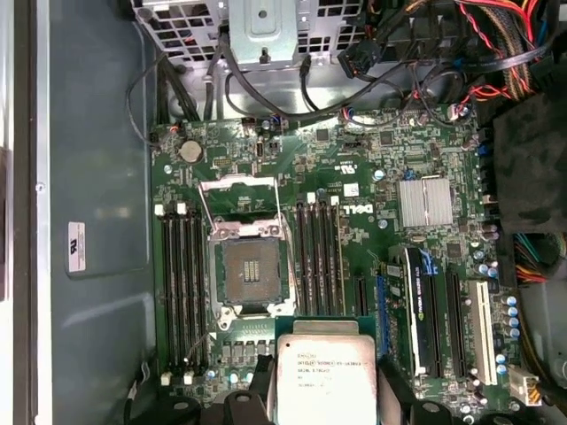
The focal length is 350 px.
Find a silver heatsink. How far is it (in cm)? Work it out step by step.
Position in the image: (423, 198)
Edges: (399, 204), (450, 200)
Size in the image = sqrt((450 - 399)^2 + (204 - 200)^2) = 51 px
Real size ≈ 4.5 cm
Distance = focal length * real size / size in the image = 350 * 4.5 / 51 = 30.9 cm
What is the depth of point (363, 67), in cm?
23.9
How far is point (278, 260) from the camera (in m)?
0.32
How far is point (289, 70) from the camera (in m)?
0.34
